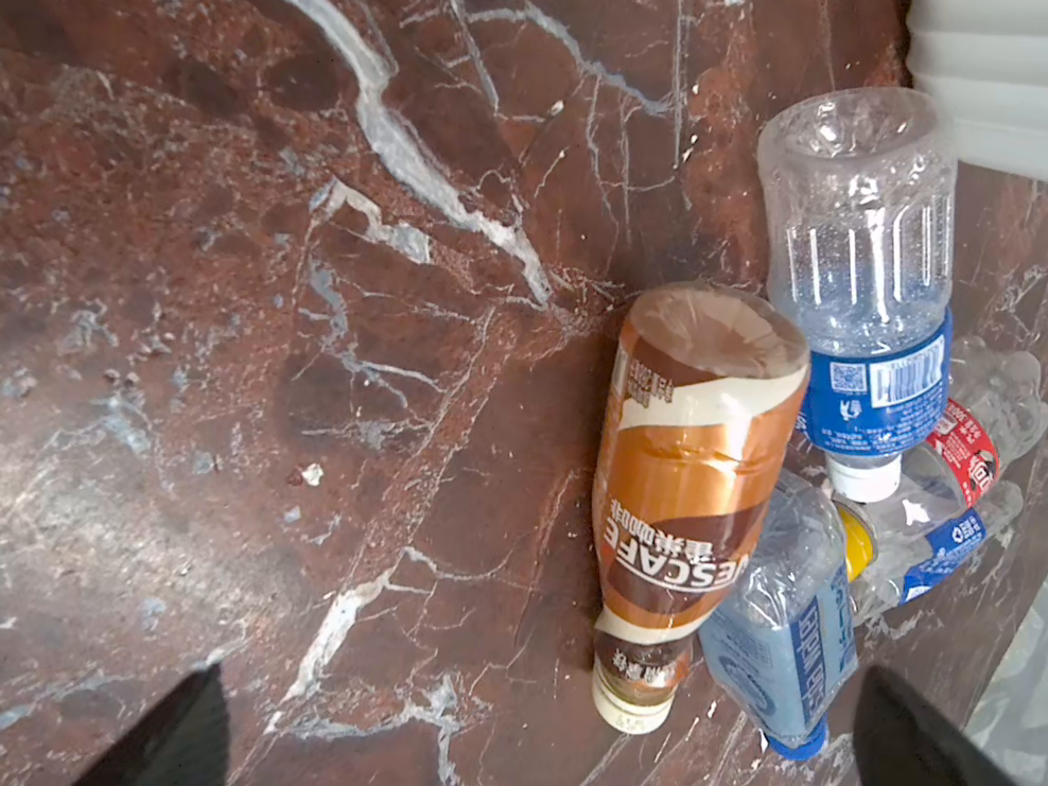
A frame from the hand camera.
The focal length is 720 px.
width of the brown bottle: 5.3 cm.
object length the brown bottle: 16.6 cm.
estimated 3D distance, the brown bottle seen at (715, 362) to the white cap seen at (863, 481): 14.9 cm.
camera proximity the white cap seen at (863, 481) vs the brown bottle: The brown bottle.
